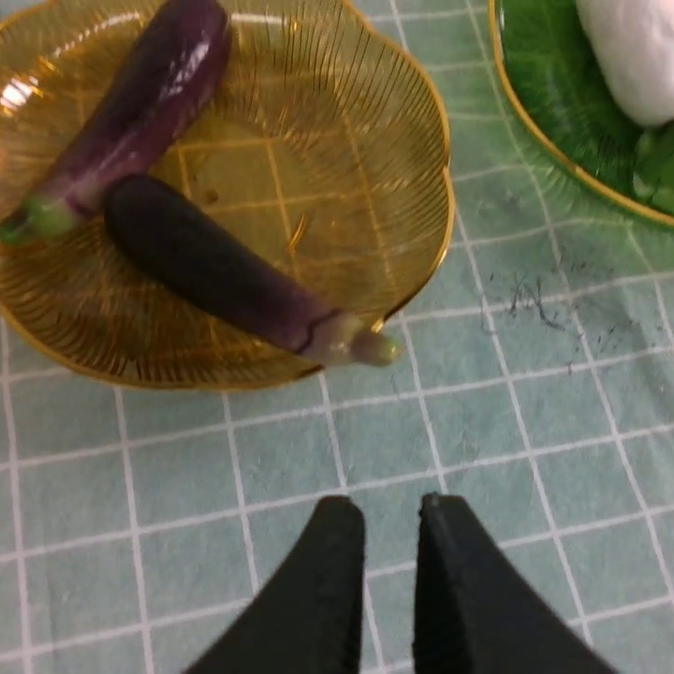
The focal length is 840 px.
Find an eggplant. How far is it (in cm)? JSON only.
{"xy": [175, 244], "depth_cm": 37.8}
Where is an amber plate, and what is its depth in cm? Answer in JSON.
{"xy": [309, 160], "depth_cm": 46.6}
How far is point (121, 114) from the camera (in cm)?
41.3
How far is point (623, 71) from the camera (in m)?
0.485
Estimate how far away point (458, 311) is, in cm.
44.4
